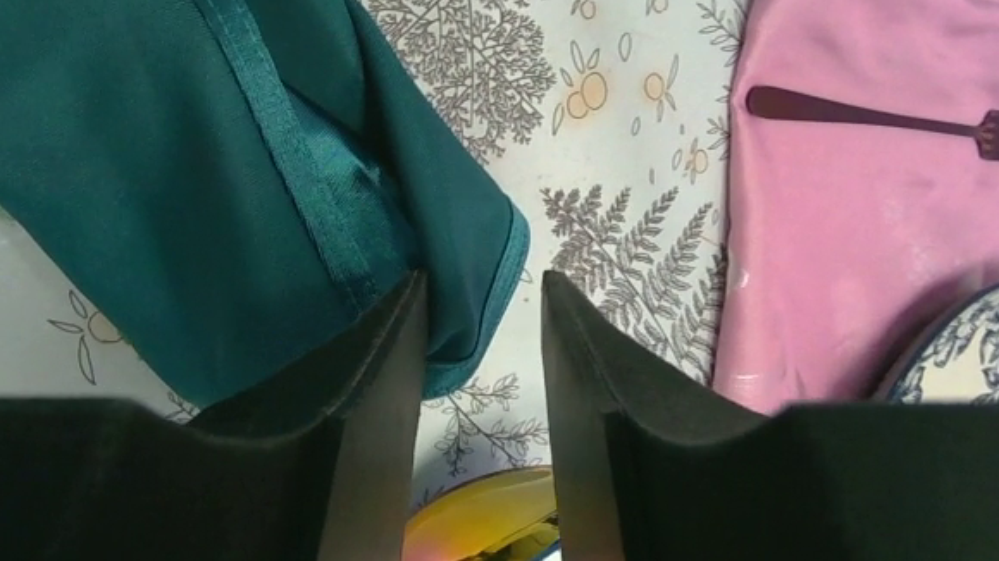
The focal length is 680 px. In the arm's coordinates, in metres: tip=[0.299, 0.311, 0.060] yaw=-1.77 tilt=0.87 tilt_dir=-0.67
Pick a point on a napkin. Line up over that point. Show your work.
Napkin: at (197, 124)
Going straight down, the gripper lands at: (479, 285)
Offset right in the picture ≈ -0.056 m
Offset up in the picture ≈ 0.036 m
Picture right, in the arm's axes = (cos(yaw), sin(yaw)) = (cos(-1.77), sin(-1.77)) = (-0.198, -0.980)
Picture up, in the arm's axes = (-sin(yaw), cos(yaw)) = (0.980, -0.198)
Move = offset right × picture right + offset up × picture up = -0.056 × (-0.198, -0.980) + 0.036 × (0.980, -0.198) = (0.046, 0.048) m
New position = tip + move = (0.299, 0.311) + (0.046, 0.048) = (0.345, 0.359) m
Distance to move = √(0.046² + 0.048²) = 0.066 m
Lined up already (within 0.02 m)? 0.066 ≥ 0.02, so no
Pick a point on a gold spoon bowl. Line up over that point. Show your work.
Gold spoon bowl: at (481, 537)
Going straight down, the gripper lands at: (479, 285)
Offset right in the picture ≈ 0.013 m
Offset up in the picture ≈ -0.079 m
Picture right, in the arm's axes = (cos(yaw), sin(yaw)) = (cos(-1.77), sin(-1.77)) = (-0.198, -0.980)
Picture up, in the arm's axes = (-sin(yaw), cos(yaw)) = (0.980, -0.198)
Move = offset right × picture right + offset up × picture up = 0.013 × (-0.198, -0.980) + (-0.079) × (0.980, -0.198) = (-0.080, 0.003) m
New position = tip + move = (0.299, 0.311) + (-0.080, 0.003) = (0.219, 0.314) m
Distance to move = √((-0.080)² + 0.003²) = 0.080 m
Lined up already (within 0.02 m)? 0.080 ≥ 0.02, so no
